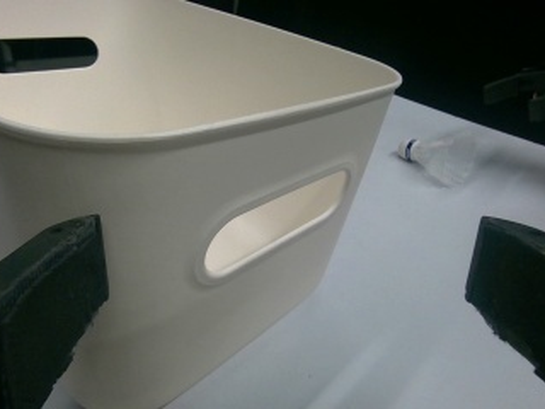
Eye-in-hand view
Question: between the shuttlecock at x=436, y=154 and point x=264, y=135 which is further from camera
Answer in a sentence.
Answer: In this photo, of the shuttlecock at x=436, y=154 and point x=264, y=135, the more distant one is the shuttlecock at x=436, y=154.

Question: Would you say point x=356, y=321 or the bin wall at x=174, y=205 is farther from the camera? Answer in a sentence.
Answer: Of point x=356, y=321 and the bin wall at x=174, y=205, the one with the larger depth is point x=356, y=321.

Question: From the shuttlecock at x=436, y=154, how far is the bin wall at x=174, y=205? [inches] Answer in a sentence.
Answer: The Euclidean distance from the shuttlecock at x=436, y=154 to the bin wall at x=174, y=205 measures 16.7 inches.

